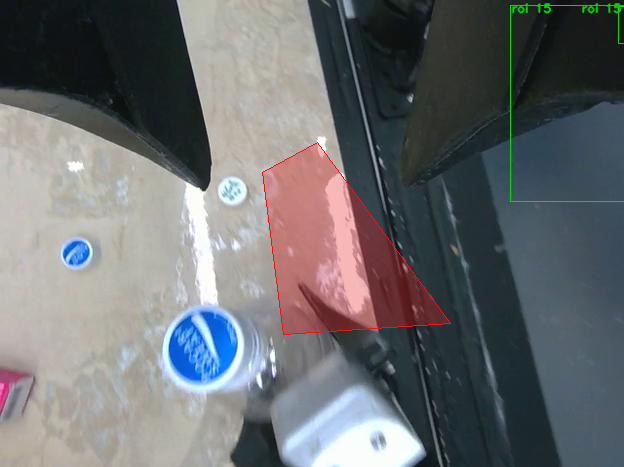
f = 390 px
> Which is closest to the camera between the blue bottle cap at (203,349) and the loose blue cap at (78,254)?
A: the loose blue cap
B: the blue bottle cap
B
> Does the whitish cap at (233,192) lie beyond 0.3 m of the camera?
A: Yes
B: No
A
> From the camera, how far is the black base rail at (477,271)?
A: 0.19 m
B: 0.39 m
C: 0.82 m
B
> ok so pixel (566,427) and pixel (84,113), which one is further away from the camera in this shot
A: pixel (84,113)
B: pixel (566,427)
B
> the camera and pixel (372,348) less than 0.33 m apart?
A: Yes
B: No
A
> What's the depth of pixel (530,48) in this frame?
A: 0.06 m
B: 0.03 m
A
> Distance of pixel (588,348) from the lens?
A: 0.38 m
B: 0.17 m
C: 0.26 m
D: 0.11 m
A
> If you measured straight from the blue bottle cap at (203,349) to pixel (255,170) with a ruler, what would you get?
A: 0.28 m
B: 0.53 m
A
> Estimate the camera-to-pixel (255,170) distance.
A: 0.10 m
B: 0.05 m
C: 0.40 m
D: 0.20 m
C
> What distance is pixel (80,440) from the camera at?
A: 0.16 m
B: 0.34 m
B
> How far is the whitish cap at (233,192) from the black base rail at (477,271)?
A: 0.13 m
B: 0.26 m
B
